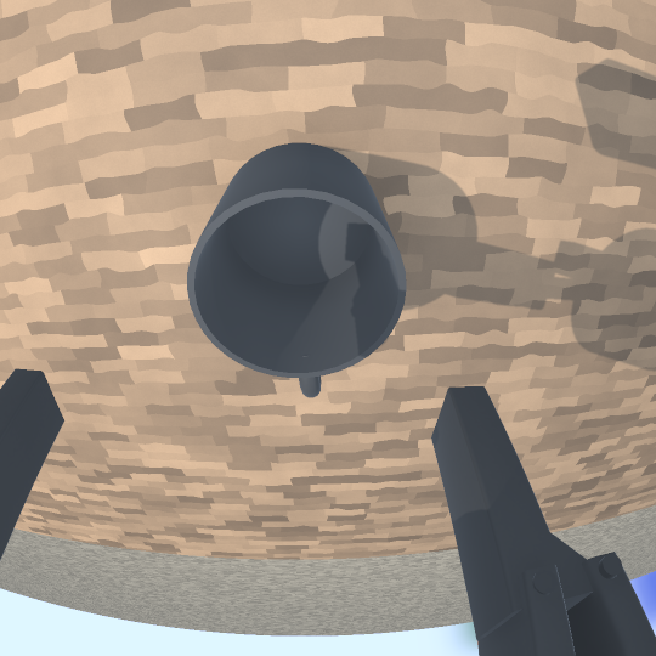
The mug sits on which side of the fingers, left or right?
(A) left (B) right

B

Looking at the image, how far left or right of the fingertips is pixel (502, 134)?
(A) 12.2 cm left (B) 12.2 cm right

B

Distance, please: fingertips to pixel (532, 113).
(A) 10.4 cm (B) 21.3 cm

B

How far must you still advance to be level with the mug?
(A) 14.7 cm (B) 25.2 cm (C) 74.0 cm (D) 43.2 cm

A

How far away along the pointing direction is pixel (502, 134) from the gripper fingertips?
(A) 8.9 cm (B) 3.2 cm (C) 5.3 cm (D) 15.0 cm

D

